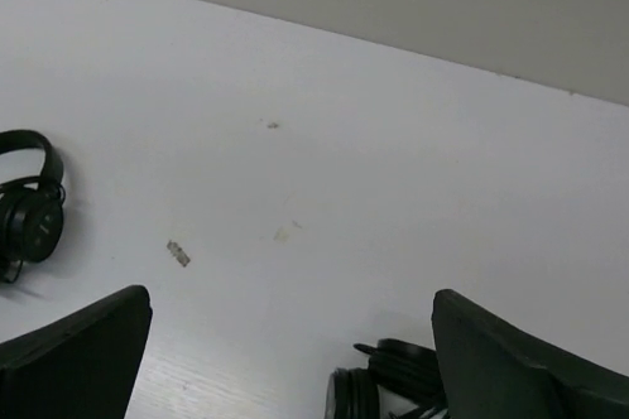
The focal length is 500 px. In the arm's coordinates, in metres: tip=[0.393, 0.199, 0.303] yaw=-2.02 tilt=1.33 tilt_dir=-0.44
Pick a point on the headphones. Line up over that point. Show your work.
Headphones: at (23, 232)
Going straight down, the gripper lands at: (321, 411)
Gap right in the picture: about -0.253 m
Gap up in the picture: about 0.137 m
Picture right, in the arm's axes = (cos(yaw), sin(yaw)) = (cos(-2.02), sin(-2.02)) = (-0.434, -0.901)
Picture up, in the arm's axes = (-sin(yaw), cos(yaw)) = (0.901, -0.434)
Move = gap right * picture right + gap up * picture up = -0.253 * (-0.434, -0.901) + 0.137 * (0.901, -0.434) = (0.233, 0.168) m
Goal = tip + move = (0.393, 0.199) + (0.233, 0.168) = (0.626, 0.367) m
Distance to move = sqrt(0.233^2 + 0.168^2) = 0.287 m
Lined up to begin with (within 0.02 m)? 0.287 >= 0.02, so no
